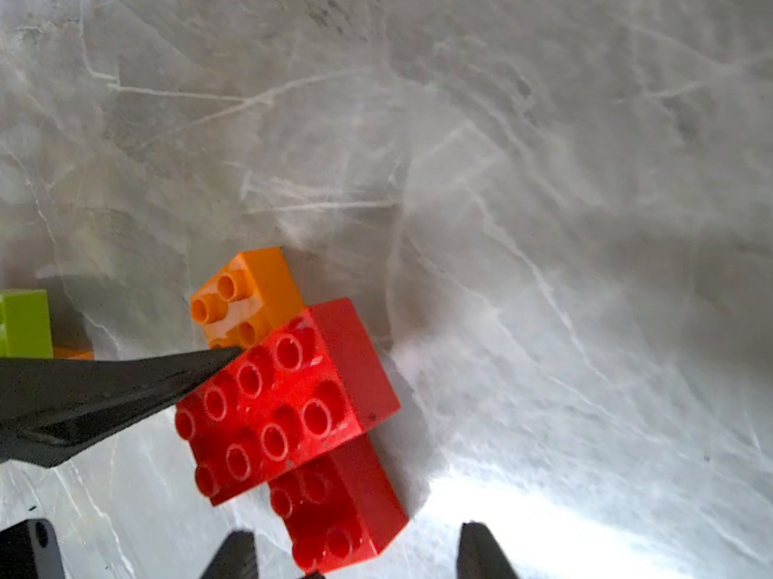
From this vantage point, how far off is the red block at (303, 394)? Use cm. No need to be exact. 14
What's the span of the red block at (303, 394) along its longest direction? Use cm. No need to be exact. 6
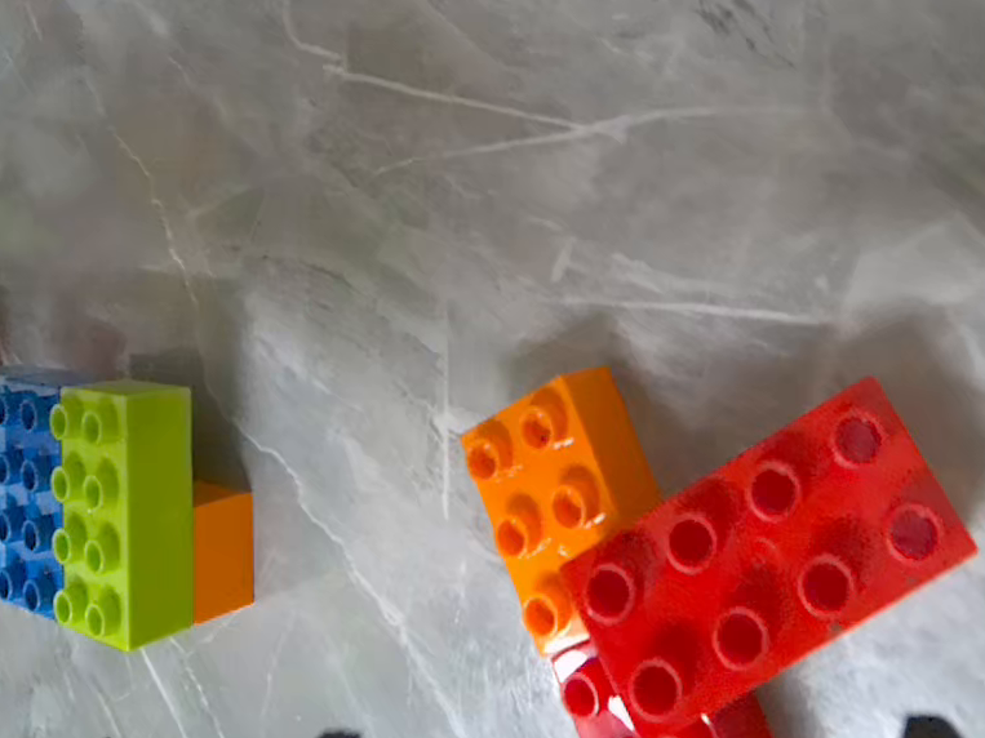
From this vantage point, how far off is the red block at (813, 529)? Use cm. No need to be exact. 15
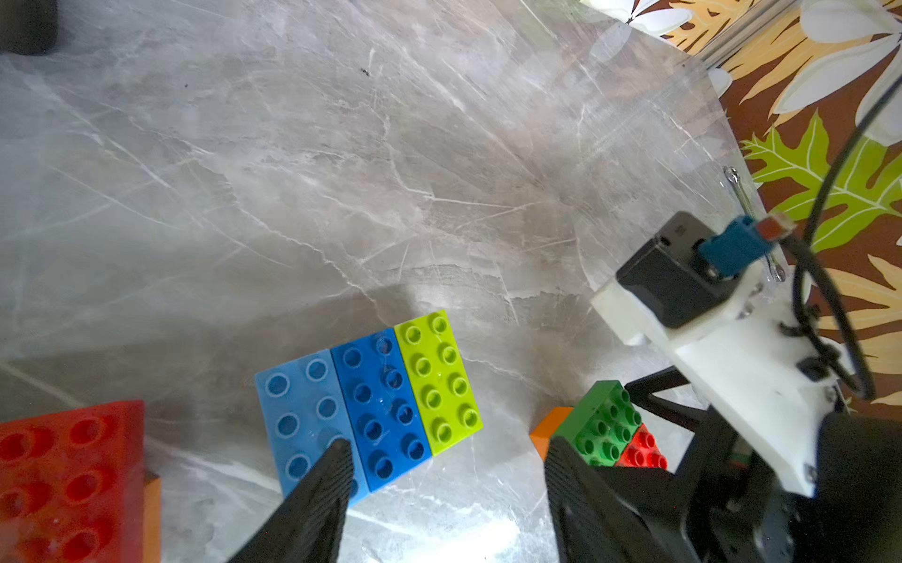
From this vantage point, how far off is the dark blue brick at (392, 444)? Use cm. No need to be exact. 15
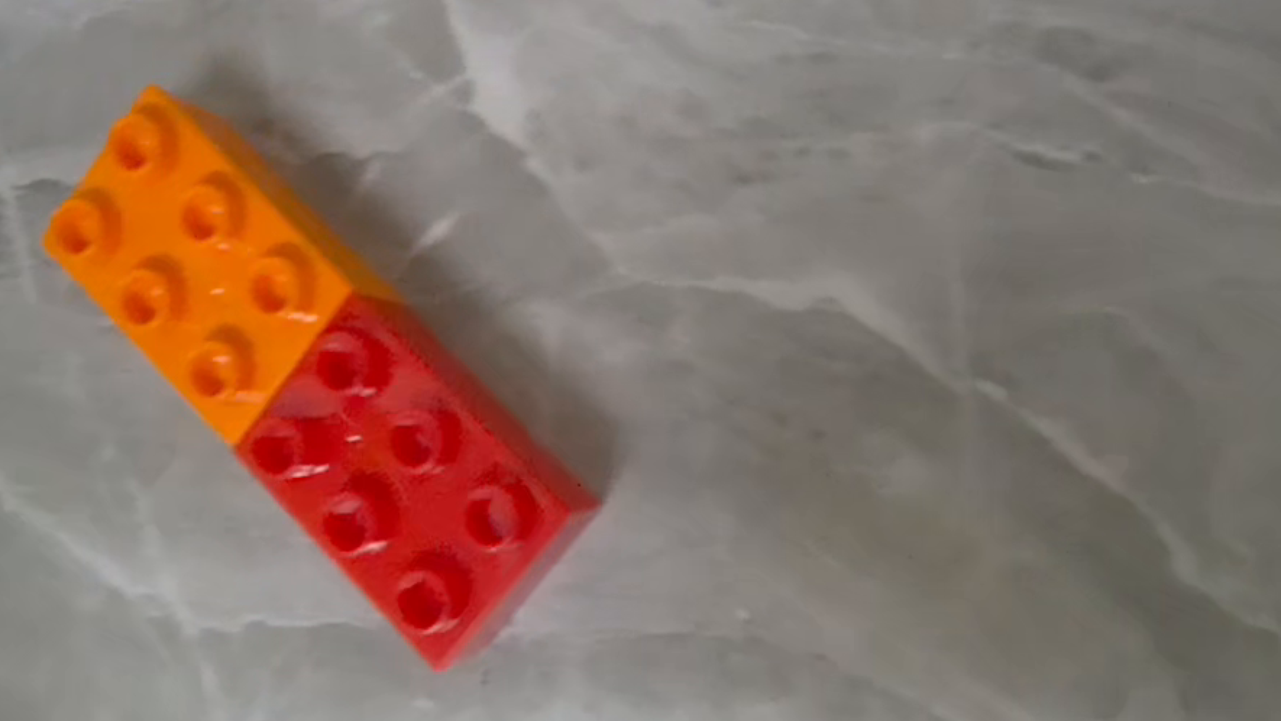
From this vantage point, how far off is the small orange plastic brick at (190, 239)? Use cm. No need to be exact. 15
